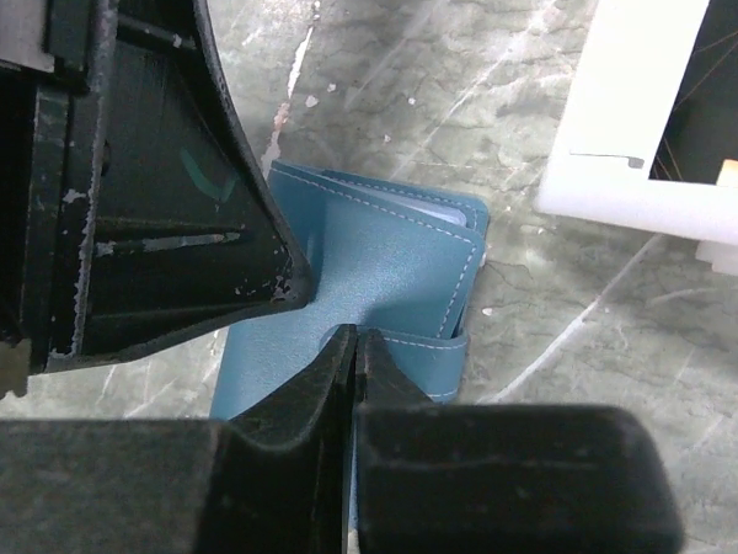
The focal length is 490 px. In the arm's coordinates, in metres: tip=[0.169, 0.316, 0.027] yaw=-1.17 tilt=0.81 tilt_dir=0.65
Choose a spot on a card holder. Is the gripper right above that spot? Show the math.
Card holder: at (395, 260)
Where the gripper would land: (373, 331)
Error right in the image ≈ 0.008 m
Error up in the image ≈ 0.023 m
Image right, in the arm's axes = (cos(yaw), sin(yaw)) = (cos(-1.17), sin(-1.17)) = (0.390, -0.921)
Image up, in the arm's axes = (-sin(yaw), cos(yaw)) = (0.921, 0.390)
Move = error right × image right + error up × image up = 0.008 × (0.390, -0.921) + 0.023 × (0.921, 0.390) = (0.024, 0.002) m
Target = tip + move = (0.169, 0.316) + (0.024, 0.002) = (0.193, 0.318) m
Length of the move = √(0.024² + 0.002²) = 0.024 m
Lined up (within 0.02 m)? 0.024 ≥ 0.02, so no
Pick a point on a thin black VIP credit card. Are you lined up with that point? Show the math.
Thin black VIP credit card: at (715, 124)
Where the gripper would land: (373, 331)
Error right in the image ≈ 0.099 m
Error up in the image ≈ 0.064 m
Image right, in the arm's axes = (cos(yaw), sin(yaw)) = (cos(-1.17), sin(-1.17)) = (0.390, -0.921)
Image up, in the arm's axes = (-sin(yaw), cos(yaw)) = (0.921, 0.390)
Move = error right × image right + error up × image up = 0.099 × (0.390, -0.921) + 0.064 × (0.921, 0.390) = (0.098, -0.066) m
Target = tip + move = (0.169, 0.316) + (0.098, -0.066) = (0.267, 0.250) m
Length of the move = √(0.098² + (-0.066)²) = 0.118 m
Lined up (within 0.02 m)? 0.118 ≥ 0.02, so no
